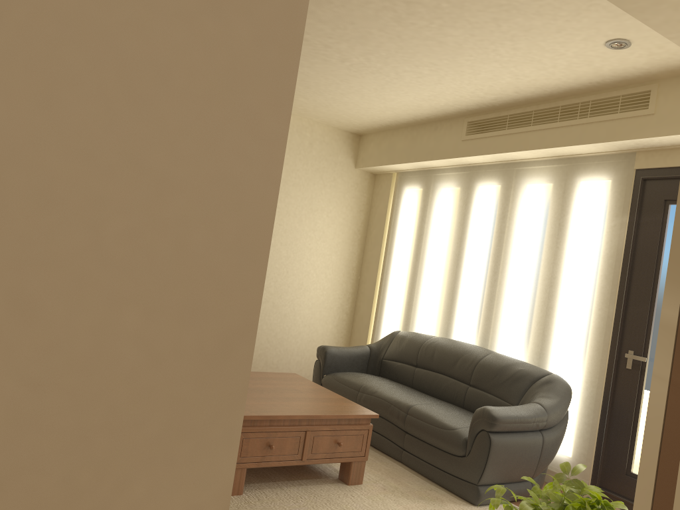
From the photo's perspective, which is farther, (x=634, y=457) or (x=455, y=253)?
(x=455, y=253)

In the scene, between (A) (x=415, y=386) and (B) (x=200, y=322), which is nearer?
(B) (x=200, y=322)

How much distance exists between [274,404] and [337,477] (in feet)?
2.36

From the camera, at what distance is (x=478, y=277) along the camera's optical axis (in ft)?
18.0

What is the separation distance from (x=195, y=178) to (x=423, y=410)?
4.14 meters

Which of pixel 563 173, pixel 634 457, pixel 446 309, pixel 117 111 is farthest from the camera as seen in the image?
pixel 446 309

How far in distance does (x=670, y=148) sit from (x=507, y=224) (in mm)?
1494

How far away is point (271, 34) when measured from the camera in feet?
1.91

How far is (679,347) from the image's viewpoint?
1162 mm

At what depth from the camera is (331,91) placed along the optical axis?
5.43 metres

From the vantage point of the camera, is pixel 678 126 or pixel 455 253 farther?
pixel 455 253

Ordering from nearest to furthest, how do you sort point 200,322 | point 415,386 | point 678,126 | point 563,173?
point 200,322
point 678,126
point 563,173
point 415,386

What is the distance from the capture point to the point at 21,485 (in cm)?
49

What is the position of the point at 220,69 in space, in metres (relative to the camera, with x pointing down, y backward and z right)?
(-0.18, -0.56, -0.11)

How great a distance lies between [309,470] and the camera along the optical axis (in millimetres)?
4045

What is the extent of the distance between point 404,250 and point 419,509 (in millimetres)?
3246

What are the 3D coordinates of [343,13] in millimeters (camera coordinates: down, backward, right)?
(-1523, -3716, 23)

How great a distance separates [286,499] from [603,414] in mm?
2393

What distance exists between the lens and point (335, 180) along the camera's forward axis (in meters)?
6.84

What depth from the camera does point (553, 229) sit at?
487 centimetres

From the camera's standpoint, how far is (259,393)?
401 centimetres

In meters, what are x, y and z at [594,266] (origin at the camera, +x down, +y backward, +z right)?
(0.09, -4.51, 1.94)

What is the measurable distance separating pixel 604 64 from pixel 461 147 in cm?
177
